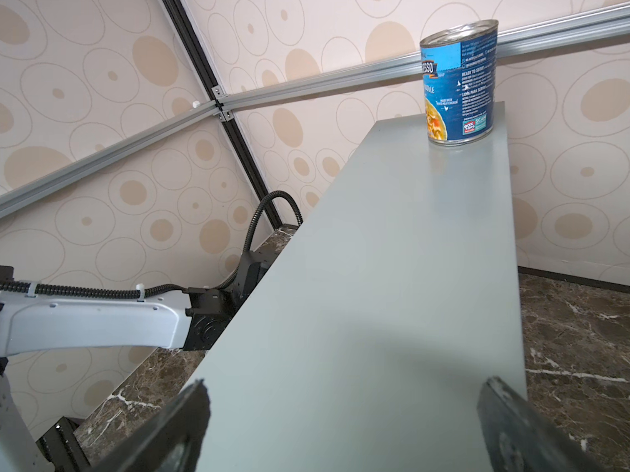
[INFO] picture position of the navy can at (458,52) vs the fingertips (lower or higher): higher
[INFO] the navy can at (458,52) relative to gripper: 125 millimeters to the right / 118 millimeters up / 287 millimeters forward
